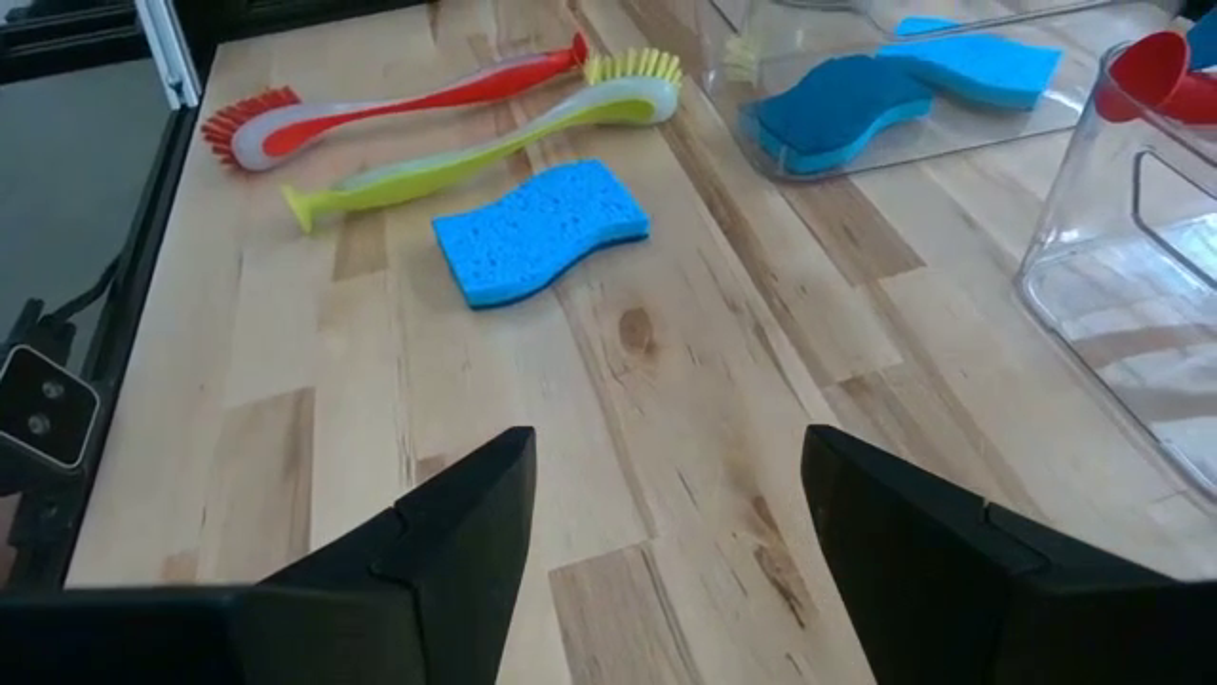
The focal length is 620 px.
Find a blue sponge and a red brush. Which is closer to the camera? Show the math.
Blue sponge: pixel (567, 215), depth ≈ 33.4 cm
Red brush: pixel (263, 126), depth ≈ 38.9 cm
Comparison: 33.4 < 38.9
Closer to the camera: blue sponge
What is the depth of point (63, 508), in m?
0.255
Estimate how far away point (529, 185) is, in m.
0.351
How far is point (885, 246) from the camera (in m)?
0.325
